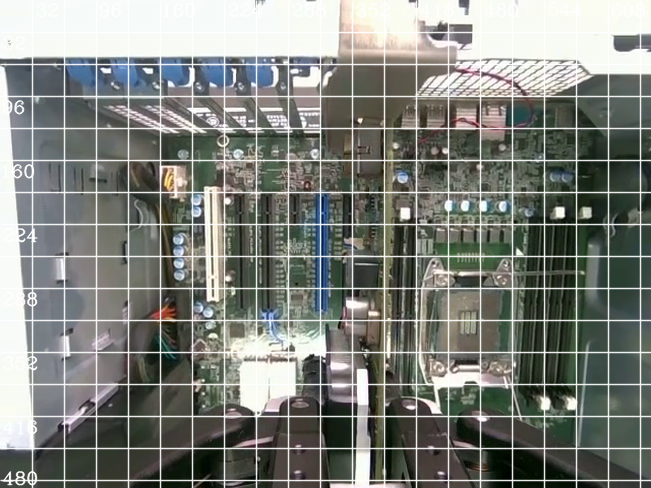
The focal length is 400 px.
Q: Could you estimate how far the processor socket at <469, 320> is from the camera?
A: 0.314m
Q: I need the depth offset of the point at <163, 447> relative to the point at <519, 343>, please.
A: -0.231m
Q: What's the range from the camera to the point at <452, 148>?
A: 0.301m
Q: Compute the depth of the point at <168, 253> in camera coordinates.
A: 0.307m
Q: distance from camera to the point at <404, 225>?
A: 0.301m
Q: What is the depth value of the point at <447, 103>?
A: 0.271m
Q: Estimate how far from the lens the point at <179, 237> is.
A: 0.302m
